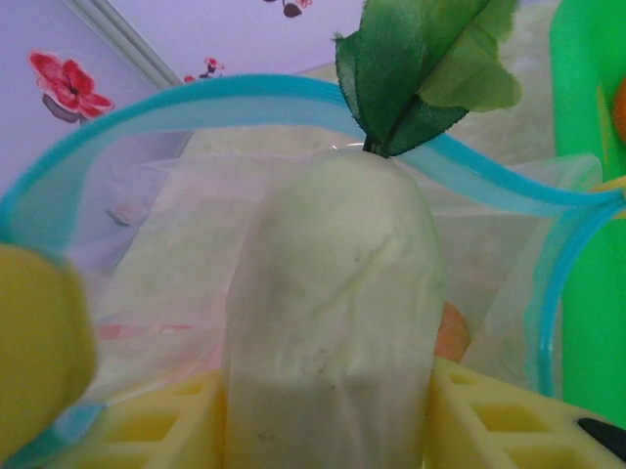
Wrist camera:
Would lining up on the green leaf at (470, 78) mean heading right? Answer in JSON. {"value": true}
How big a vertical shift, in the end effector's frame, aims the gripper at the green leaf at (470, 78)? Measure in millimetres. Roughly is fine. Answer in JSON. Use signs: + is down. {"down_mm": -69}
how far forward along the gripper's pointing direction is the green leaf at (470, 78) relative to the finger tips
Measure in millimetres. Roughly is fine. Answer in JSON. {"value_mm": 19}
